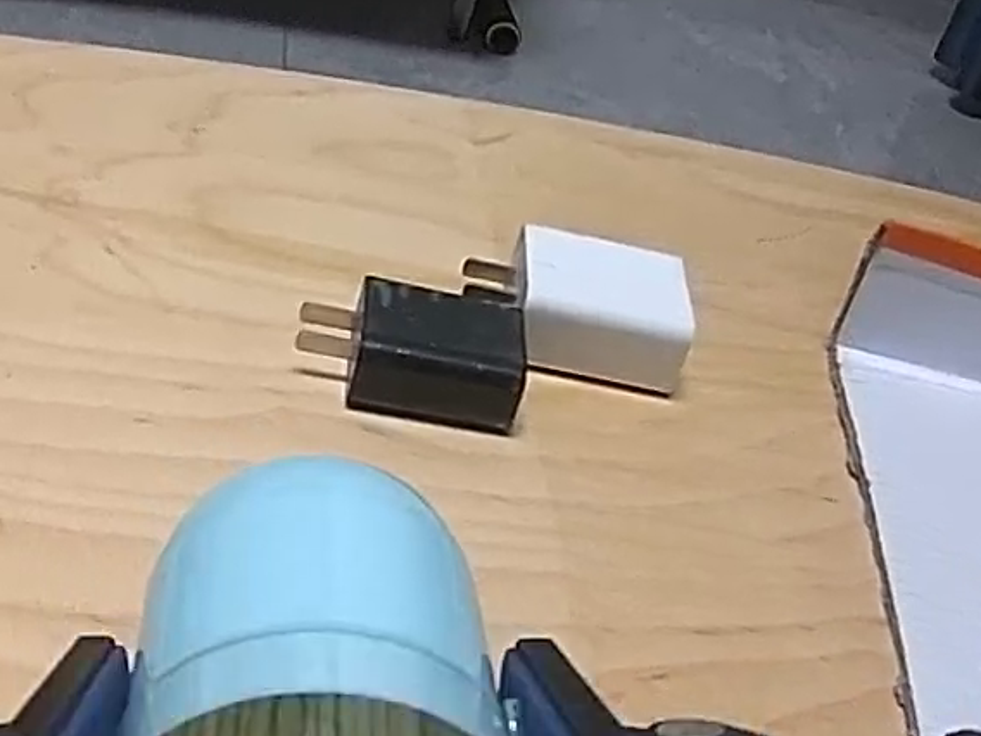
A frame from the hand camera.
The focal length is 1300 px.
From the camera's angle, does the white adapter located at (605, 311) head right if it's pushed away from the black adapter located at (437, 349)?
=> Yes
If a pointer moved straight across the picture from right to left, would it pass the white adapter located at (605, 311) before the black adapter located at (437, 349)?
=> Yes
Would the toothpick jar located at (316, 717) need a longer hook than the white adapter located at (605, 311) to pull it in to the camera?
=> No
If this photo were rotated a quarter turn clockwise, which part would the toothpick jar located at (316, 717) end up in, top or bottom?
=> Top
